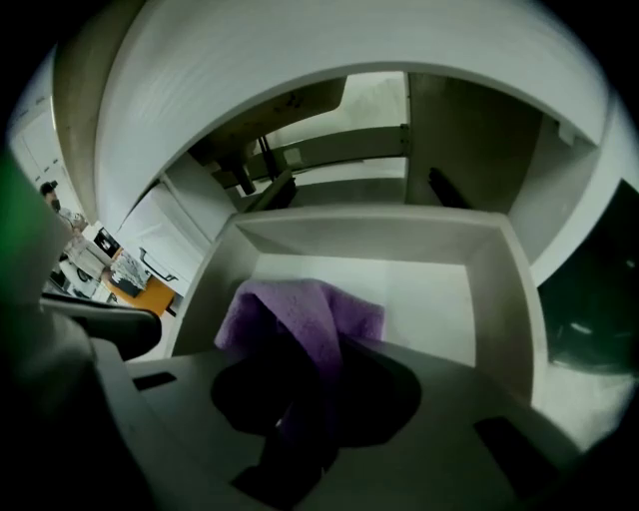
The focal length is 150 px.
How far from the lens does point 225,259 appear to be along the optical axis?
133 mm

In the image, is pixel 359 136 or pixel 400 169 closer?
pixel 359 136

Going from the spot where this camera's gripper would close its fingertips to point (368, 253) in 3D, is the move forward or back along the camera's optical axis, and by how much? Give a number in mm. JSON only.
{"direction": "forward", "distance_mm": 23}

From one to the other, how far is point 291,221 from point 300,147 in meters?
0.426

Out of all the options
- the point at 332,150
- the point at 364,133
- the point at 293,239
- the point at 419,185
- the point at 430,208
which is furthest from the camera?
the point at 332,150

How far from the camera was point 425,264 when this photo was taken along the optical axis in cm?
11.9

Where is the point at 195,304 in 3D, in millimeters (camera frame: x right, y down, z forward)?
(-107, 41, 103)

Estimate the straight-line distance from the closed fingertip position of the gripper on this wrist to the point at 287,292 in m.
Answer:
0.036

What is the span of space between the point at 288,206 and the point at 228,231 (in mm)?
161

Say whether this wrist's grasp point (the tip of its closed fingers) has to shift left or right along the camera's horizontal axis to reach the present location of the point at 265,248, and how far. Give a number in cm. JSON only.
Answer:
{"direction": "left", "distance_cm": 5.6}

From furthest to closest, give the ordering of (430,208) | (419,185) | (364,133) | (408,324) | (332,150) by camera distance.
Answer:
(332,150) → (364,133) → (419,185) → (408,324) → (430,208)

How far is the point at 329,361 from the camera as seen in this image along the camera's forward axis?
81mm

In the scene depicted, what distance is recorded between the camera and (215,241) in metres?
0.132

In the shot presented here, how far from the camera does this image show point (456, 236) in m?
0.088

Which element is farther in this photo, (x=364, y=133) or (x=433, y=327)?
(x=364, y=133)

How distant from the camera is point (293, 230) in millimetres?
128

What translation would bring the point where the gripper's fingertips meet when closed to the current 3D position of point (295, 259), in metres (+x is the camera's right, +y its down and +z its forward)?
(-0.021, -0.050, 0.053)

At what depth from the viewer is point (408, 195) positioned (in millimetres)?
397

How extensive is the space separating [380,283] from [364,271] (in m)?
0.018

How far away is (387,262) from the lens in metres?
0.131

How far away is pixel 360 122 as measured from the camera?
0.320 meters

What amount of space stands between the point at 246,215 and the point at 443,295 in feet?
0.642

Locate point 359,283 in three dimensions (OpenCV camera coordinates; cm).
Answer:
(3.5, 2.4, 13.1)

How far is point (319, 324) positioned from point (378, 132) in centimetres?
48.1

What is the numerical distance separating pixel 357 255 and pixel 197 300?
0.149m

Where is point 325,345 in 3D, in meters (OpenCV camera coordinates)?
(0.003, 0.052, 0.081)
